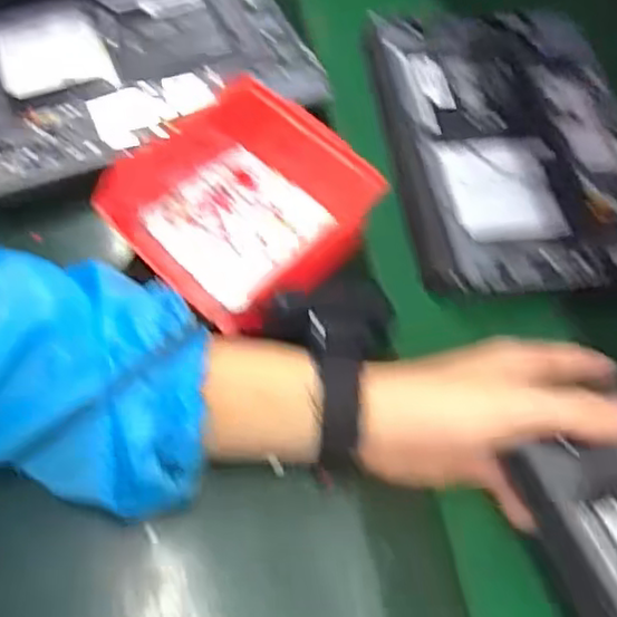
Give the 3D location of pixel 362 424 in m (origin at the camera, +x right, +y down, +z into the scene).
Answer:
(0.026, 0.058, 0.400)

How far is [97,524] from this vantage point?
21.35 inches

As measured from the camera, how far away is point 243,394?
0.39 m

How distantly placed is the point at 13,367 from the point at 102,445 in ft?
0.19

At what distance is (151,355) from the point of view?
0.38 metres

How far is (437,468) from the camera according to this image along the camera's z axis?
0.41 metres

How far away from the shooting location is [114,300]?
38.2 centimetres

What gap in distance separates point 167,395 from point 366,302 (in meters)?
0.12

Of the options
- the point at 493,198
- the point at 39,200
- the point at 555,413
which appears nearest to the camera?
the point at 555,413

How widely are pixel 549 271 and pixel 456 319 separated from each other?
6.8cm

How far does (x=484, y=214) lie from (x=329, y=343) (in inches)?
6.92

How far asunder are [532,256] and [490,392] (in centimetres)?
14.8

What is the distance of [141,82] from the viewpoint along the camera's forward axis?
20.30 inches

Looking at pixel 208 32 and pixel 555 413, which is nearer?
pixel 555 413

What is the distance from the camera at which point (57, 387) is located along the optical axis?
361 mm

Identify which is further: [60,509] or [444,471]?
[60,509]

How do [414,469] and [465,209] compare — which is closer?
[414,469]

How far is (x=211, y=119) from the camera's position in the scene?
0.50m

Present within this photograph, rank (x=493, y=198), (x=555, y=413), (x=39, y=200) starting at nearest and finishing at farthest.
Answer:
(x=555, y=413) < (x=39, y=200) < (x=493, y=198)

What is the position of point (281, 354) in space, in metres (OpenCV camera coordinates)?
(-0.015, 0.023, 0.398)

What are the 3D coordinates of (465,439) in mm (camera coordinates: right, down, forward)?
(75, 62, 388)

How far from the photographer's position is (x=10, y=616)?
0.54m

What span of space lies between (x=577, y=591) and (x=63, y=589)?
1.126ft
